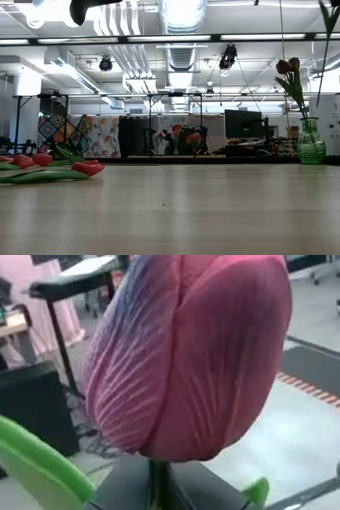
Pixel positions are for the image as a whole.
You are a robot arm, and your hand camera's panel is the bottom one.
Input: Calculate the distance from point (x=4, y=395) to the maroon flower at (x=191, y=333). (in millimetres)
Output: 2254 millimetres
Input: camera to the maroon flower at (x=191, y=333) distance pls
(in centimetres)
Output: 8.3 centimetres
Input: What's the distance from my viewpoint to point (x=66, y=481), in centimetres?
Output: 11.8 centimetres
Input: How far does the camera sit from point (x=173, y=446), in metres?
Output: 0.088 metres
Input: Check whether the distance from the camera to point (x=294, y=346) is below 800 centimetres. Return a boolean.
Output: True
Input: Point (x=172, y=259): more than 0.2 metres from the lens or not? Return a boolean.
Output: False
